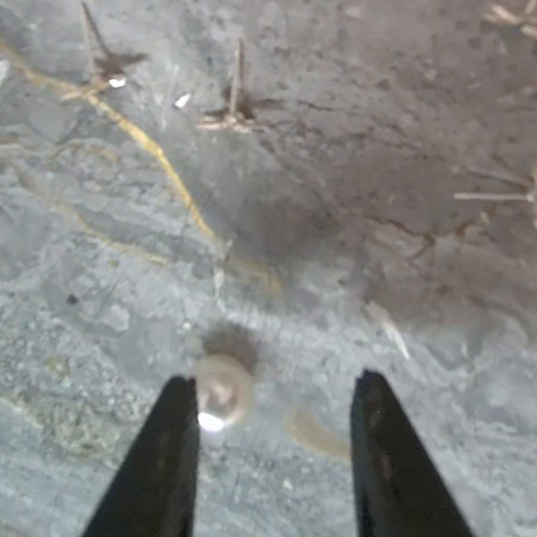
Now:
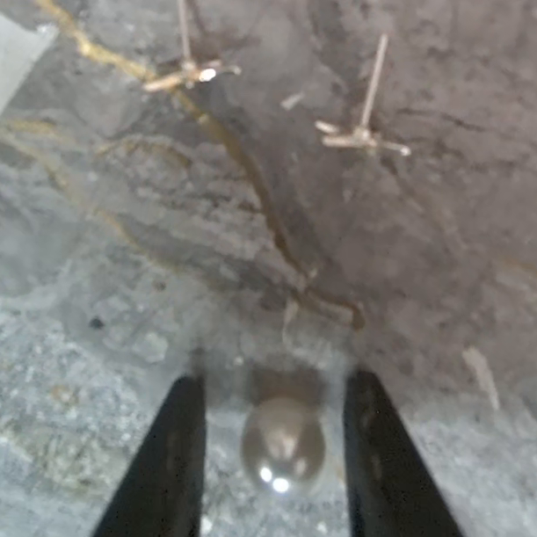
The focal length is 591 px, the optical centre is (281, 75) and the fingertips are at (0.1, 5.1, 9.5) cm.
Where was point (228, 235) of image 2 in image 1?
[158, 215]
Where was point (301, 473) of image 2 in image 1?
[235, 416]
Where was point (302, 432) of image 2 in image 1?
[235, 383]
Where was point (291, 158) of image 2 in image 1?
[192, 147]
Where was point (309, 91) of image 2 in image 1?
[194, 92]
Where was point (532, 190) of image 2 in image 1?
[383, 156]
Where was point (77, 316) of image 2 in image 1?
[57, 294]
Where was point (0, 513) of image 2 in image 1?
[25, 480]
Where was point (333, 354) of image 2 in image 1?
[260, 315]
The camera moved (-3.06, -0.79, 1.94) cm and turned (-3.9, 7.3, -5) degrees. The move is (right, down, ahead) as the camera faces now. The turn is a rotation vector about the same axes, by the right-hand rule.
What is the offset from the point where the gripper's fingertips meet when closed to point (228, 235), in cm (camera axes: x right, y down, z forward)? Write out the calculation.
In image 1: (158, 215)
Lens distortion: small
Corrected for the turn = (158, 215) rotated by (3.9, -7.3, 5) degrees = (69, 163)
Shift in x = 69 - 228 = -159 px
Pixels from centre = 69 - 281 = -212 px
Depth = (focal length * move right - pixels from centre * move ahead) / shift = (591 * (-3.06) - (-212) * 1.94) / (-159) = (-1808.46 - (-411.28)) / (-159) = -1397.18 / (-159) = 8.8 cm
Right of the camera: about -0.8 cm
Down from the camera: about 2.2 cm
From the fingertips = (right, down, depth) - fingertips = (-0.8, 2.2, 8.8) - (0.1, 5.1, 9.5) = (-0.9, -2.9, -0.7) cm
If I closed now, would that point be between the fingertips? no
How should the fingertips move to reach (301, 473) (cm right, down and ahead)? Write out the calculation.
In image 1: (235, 416)
Lens distortion: small
Corrected for the turn = (235, 416) rotated by (3.9, -7.3, 5) degrees = (134, 362)
Shift in x = 134 - 301 = -167 px
Pixels from centre = 134 - 281 = -147 px
Depth = (focal length * move right - pixels from centre * move ahead) / shift = (591 * (-3.06) - (-147) * 1.94) / (-167) = (-1808.46 - (-285.18)) / (-167) = -1523.28 / (-167) = 9.1 cm
Right of the camera: about 0.3 cm
Down from the camera: about 5.7 cm
From the fingertips = (right, down, depth) - fingertips = (0.3, 5.7, 9.1) - (0.1, 5.1, 9.5) = (0.2, 0.6, -0.4) cm
If I closed now, would that point be between the fingertips? yes
